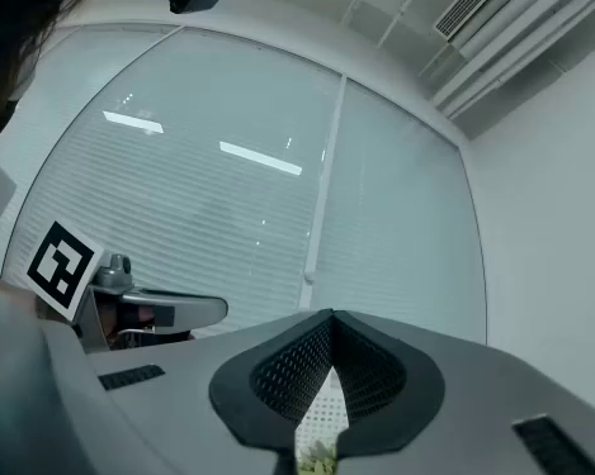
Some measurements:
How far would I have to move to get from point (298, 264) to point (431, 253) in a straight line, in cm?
63.7

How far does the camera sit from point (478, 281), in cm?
82.2

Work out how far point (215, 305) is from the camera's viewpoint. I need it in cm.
19.4

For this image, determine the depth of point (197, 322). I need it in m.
0.179

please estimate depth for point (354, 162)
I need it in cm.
75.6

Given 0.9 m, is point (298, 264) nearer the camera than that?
yes

